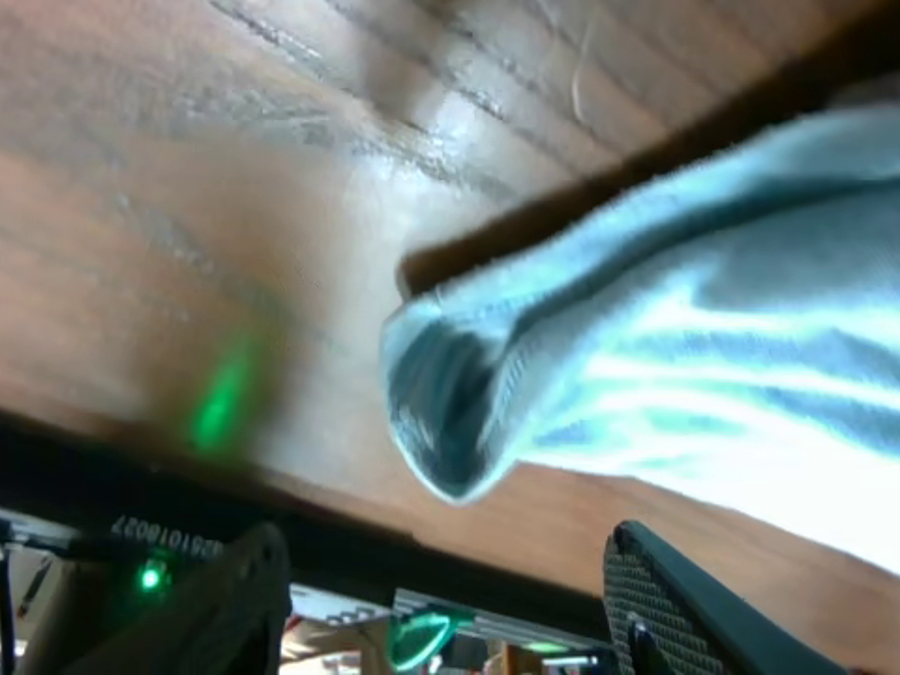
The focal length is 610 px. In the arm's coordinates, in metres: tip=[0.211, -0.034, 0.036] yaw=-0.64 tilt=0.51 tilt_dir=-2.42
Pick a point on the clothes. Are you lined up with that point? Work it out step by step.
Clothes: pixel (462, 405)
Where the gripper would land: (471, 325)
Error right in the image ≈ 0.000 m
Error up in the image ≈ -0.016 m
Image right, in the arm's axes = (cos(yaw), sin(yaw)) = (cos(-0.64), sin(-0.64)) = (0.802, -0.597)
Image up, in the arm's axes = (-sin(yaw), cos(yaw)) = (0.597, 0.802)
Move = error right * image right + error up * image up = 0.000 * (0.802, -0.597) + (-0.016) * (0.597, 0.802) = (-0.010, -0.013) m
Goal = tip + move = (0.211, -0.034) + (-0.010, -0.013) = (0.201, -0.047) m
Distance to move = sqrt((-0.010)^2 + (-0.013)^2) = 0.016 m
Lined up (within 0.02 m)? 0.016 < 0.02, so yes
